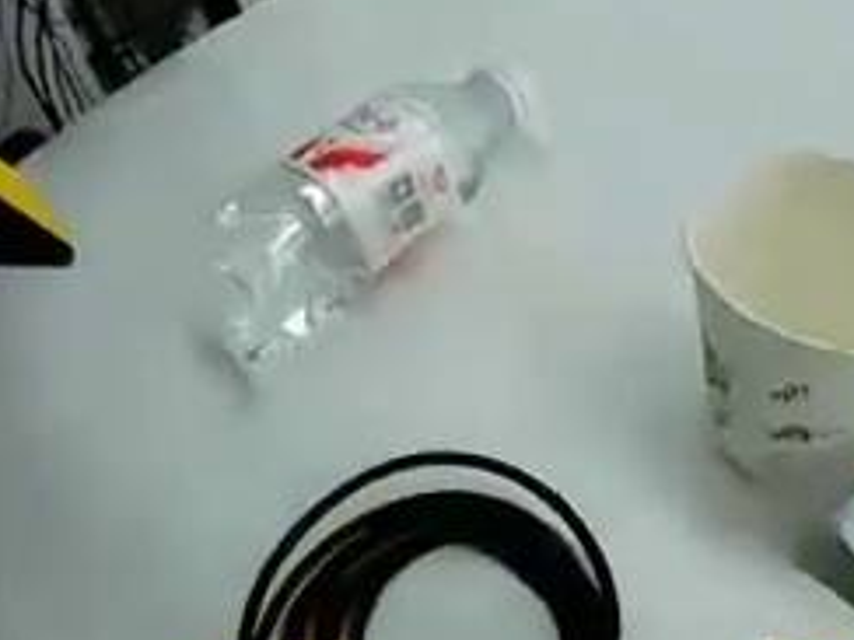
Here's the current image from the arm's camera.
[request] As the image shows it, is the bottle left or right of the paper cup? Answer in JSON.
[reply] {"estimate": "left"}
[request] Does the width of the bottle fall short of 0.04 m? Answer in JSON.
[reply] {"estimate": false}
